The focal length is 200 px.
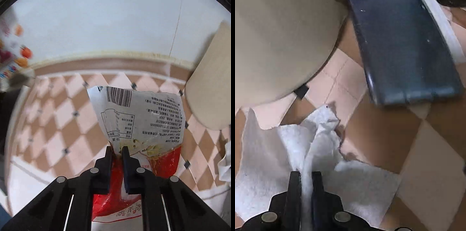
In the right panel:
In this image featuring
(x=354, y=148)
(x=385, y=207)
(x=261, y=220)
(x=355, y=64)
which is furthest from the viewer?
(x=355, y=64)

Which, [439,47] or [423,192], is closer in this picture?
[423,192]

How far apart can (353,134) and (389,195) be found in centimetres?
5.1

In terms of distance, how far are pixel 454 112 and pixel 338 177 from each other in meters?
0.102

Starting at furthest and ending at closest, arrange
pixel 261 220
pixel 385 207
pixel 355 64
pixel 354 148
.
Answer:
pixel 355 64 → pixel 354 148 → pixel 385 207 → pixel 261 220

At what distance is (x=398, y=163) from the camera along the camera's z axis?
0.137 meters

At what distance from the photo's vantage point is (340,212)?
0.260 ft

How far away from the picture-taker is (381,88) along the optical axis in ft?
0.507

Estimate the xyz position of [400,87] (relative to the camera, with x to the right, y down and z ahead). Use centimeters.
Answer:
(3.9, -2.1, 15.2)

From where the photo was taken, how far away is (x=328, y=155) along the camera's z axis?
0.448 feet

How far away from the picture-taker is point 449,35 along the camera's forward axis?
163 millimetres

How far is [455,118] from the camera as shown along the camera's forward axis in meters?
0.142

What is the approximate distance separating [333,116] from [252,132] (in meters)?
0.062

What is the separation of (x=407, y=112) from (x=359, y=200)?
0.073m

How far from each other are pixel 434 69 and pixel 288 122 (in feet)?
0.423

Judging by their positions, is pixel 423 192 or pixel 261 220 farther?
pixel 423 192

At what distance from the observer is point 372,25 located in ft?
0.565

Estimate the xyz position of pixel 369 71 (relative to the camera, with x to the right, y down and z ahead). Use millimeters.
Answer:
(16, -36, 161)

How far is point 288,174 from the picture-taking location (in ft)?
0.424

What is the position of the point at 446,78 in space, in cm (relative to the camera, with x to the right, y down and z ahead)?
(8.0, -3.0, 14.9)

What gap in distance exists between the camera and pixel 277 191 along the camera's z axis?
12.3 cm

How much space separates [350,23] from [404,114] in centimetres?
10.6

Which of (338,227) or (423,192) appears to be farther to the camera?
(423,192)
